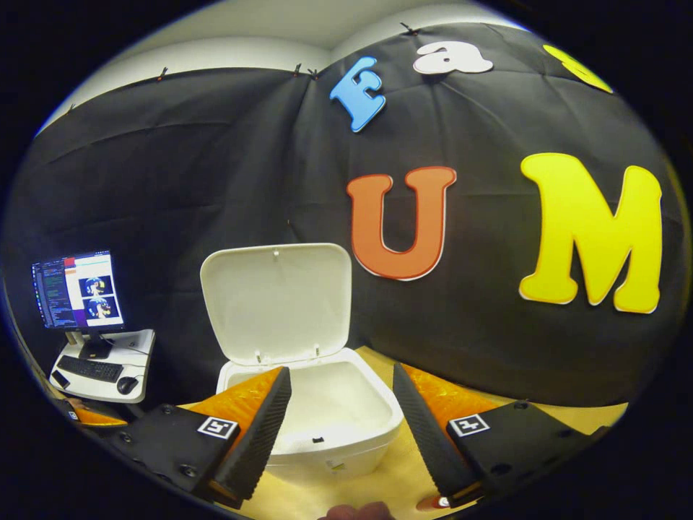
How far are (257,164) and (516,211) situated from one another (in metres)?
0.847

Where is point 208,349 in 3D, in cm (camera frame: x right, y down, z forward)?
(-64.1, 46.6, 85.9)

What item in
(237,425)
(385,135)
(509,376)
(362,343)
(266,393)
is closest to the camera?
(237,425)

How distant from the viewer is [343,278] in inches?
11.78

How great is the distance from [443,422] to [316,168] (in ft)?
2.692

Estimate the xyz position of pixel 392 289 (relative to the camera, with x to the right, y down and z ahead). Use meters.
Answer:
(0.115, 0.082, 0.562)

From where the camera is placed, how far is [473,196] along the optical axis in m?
0.390

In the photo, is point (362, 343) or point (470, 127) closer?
point (470, 127)

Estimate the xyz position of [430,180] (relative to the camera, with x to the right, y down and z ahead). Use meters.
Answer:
(0.184, -0.199, 0.454)

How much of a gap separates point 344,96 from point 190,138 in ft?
2.374

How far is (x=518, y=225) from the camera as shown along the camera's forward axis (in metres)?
0.330

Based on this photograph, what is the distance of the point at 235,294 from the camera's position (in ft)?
0.819

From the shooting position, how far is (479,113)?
33.1 centimetres

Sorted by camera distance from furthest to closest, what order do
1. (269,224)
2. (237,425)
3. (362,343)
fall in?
(269,224)
(362,343)
(237,425)

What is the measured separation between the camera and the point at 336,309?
0.308 metres

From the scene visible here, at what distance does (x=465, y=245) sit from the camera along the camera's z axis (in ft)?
1.372

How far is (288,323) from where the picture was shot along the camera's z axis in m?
0.289

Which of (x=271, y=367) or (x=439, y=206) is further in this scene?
(x=439, y=206)

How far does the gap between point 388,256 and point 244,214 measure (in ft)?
1.783

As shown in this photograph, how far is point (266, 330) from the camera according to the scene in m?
0.279

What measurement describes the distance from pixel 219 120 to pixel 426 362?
4.030ft

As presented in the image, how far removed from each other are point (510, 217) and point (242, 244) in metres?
0.803

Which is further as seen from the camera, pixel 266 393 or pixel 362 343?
pixel 362 343
